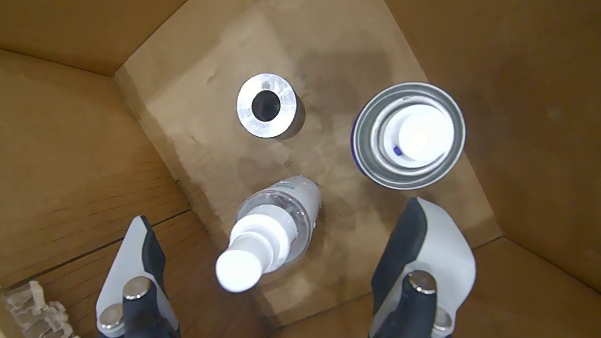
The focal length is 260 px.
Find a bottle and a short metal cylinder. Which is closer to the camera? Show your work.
Bottle: at (275, 222), depth ≈ 10.7 cm
Short metal cylinder: at (270, 110), depth ≈ 16.8 cm
Depths: 10.7 < 16.8
Closer: bottle
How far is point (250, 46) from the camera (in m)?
0.20
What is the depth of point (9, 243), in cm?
11.0
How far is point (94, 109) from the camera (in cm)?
19.3
